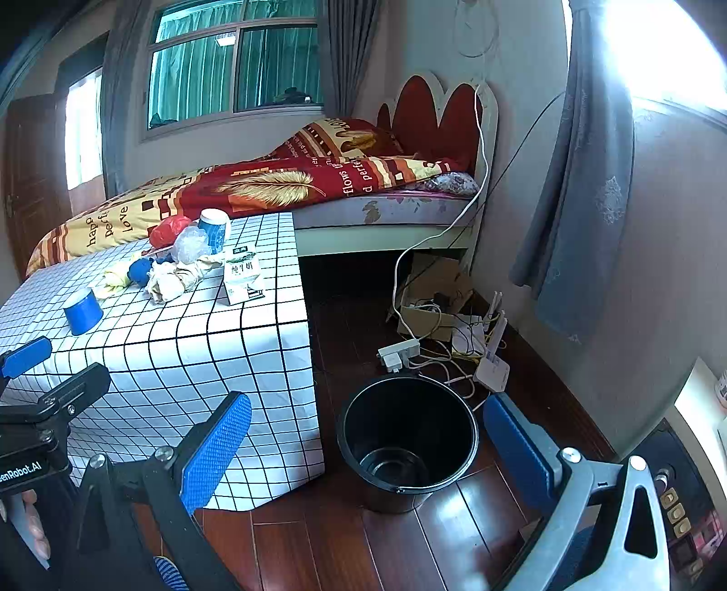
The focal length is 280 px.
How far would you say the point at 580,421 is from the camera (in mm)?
615

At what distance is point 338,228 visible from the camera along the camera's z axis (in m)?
0.880

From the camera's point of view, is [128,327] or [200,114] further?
[200,114]

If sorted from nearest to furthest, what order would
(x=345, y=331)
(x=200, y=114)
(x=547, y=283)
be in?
(x=547, y=283)
(x=345, y=331)
(x=200, y=114)

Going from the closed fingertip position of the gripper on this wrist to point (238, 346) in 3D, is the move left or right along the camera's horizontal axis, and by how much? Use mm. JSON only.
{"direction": "left", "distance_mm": 159}

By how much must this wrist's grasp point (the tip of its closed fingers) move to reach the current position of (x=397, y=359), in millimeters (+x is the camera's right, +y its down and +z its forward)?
(93, 102, 707)

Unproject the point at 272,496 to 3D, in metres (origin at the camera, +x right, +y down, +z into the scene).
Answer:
(-0.202, 0.393, 0.481)

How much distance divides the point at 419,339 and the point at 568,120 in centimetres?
82.8

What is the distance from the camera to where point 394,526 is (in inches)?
18.47

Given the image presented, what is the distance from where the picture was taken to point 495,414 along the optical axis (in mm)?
99

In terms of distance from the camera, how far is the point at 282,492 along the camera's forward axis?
1.603 ft

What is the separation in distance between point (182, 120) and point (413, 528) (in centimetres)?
272.6

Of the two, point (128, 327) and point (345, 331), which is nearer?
point (128, 327)

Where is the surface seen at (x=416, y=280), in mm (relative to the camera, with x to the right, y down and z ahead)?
(209, -138, 1140)

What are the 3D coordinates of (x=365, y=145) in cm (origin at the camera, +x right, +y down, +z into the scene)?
(-0.8, -95.1, 137.3)

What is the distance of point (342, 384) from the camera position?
0.813 m

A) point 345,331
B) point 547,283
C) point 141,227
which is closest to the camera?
point 547,283

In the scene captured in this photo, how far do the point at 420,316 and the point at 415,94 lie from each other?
1291 millimetres

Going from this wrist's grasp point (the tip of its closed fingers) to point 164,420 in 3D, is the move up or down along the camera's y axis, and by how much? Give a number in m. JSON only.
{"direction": "down", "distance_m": 0.142}

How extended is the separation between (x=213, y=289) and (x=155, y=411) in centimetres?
22.5

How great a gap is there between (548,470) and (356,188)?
0.869 metres

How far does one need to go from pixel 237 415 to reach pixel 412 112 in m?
1.712

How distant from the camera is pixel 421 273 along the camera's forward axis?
112.8 centimetres

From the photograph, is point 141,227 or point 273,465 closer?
point 273,465

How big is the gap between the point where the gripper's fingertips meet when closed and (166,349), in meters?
0.302

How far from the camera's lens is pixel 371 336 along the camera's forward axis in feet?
3.297

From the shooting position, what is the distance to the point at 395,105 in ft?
5.023
